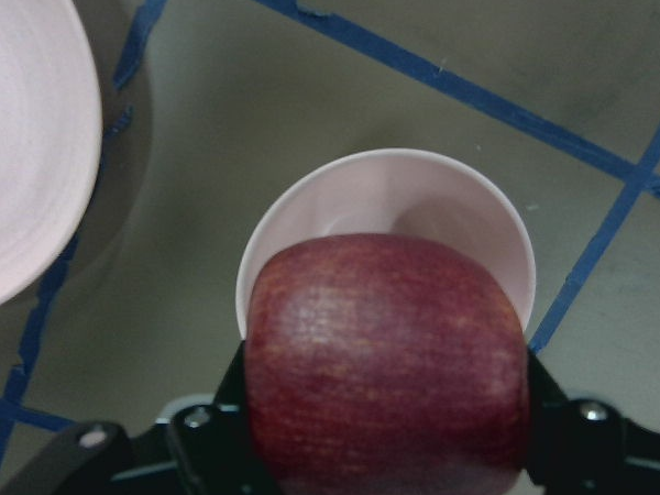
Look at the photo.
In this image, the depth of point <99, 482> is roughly 0.093 metres.
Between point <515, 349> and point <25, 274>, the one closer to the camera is point <515, 349>.
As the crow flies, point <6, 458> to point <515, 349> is 0.282 metres.
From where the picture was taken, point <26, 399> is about 0.269 metres away.
